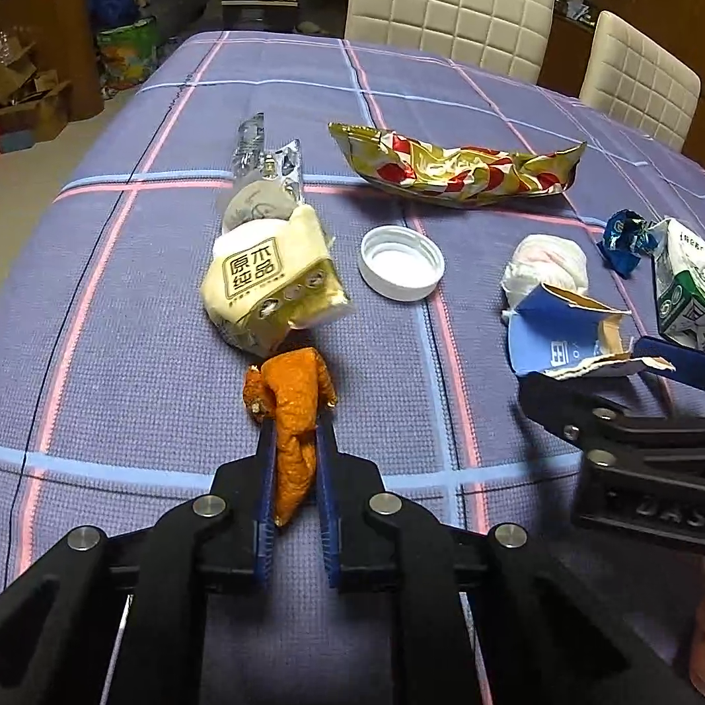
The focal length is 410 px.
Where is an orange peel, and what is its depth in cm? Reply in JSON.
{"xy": [292, 405], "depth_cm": 10.7}
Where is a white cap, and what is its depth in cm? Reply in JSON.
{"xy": [401, 262], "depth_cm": 18.4}
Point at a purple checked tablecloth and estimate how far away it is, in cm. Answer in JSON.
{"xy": [137, 339], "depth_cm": 15.6}
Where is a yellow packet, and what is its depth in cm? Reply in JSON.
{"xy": [273, 285], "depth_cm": 13.6}
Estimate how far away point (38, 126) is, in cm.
160.9
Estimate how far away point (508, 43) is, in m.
0.551
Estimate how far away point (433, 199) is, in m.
0.217
